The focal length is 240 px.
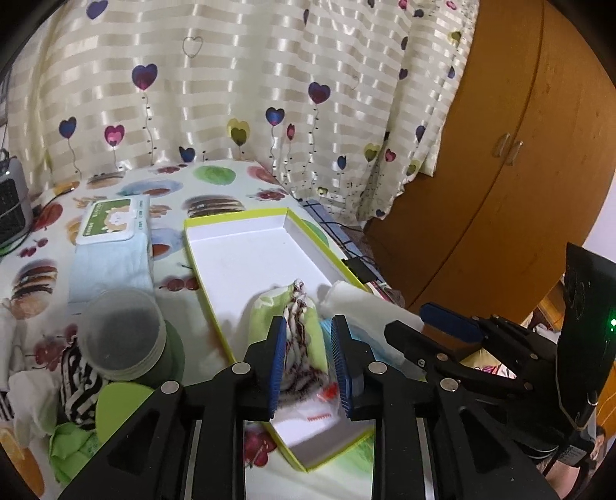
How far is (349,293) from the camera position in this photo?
23.7 centimetres

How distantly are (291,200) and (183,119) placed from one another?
1.057ft

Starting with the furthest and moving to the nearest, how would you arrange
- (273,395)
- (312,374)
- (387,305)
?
(387,305) → (312,374) → (273,395)

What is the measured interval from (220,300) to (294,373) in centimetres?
13.1

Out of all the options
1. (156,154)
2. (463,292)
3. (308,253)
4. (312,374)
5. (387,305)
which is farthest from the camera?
(463,292)

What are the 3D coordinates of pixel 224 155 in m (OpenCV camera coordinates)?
(-0.213, -0.273, 0.540)

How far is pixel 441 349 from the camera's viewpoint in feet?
0.39

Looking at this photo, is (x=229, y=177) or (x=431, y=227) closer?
(x=229, y=177)

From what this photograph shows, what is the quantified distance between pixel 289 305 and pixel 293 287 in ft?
0.12

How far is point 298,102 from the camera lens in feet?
1.74

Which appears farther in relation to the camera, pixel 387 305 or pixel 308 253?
pixel 308 253

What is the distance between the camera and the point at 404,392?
6.4 cm

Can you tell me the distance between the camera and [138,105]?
1.093 feet

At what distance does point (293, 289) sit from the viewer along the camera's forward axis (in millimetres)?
208

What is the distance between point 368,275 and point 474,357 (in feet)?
2.24

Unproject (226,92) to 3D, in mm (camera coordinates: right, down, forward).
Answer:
(-186, -391, 422)

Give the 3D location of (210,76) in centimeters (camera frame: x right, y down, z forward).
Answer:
(-21.0, -40.2, 36.7)

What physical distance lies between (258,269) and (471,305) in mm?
834

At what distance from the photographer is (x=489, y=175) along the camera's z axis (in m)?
0.59

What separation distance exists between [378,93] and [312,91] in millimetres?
226

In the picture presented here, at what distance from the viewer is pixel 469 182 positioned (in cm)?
66.2

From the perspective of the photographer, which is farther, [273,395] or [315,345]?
[315,345]

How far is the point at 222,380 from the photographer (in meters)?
0.07
